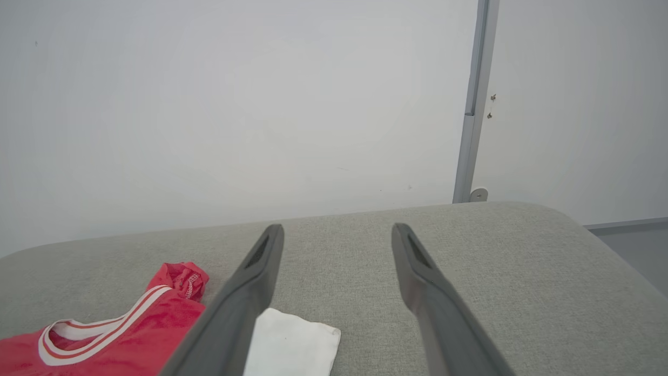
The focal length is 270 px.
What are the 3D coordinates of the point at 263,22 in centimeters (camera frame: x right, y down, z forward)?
(-11.8, -27.6, 44.0)

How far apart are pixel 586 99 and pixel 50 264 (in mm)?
1103

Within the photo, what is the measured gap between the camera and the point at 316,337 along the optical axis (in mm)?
256

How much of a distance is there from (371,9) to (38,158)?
754mm

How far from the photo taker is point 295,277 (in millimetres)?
332

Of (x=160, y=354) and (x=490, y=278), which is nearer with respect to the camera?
(x=160, y=354)

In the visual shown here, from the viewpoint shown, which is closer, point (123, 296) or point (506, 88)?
point (123, 296)

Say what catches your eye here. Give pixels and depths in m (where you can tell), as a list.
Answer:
- grey vertical post (472, 99)
- white wall (230, 99): 0.501 m
- garment (121, 336): 0.241 m

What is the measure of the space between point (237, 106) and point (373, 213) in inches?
12.75

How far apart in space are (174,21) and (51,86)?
0.29 m

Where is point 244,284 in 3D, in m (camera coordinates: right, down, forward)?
(-0.027, 0.029, 0.081)

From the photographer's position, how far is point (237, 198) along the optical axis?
61.0cm

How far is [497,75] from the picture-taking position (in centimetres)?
55.0

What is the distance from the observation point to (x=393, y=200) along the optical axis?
2.036ft

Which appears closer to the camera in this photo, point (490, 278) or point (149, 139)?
point (490, 278)

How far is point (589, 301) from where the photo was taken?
0.27 metres

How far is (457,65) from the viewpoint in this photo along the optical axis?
478 mm

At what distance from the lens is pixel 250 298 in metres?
0.08
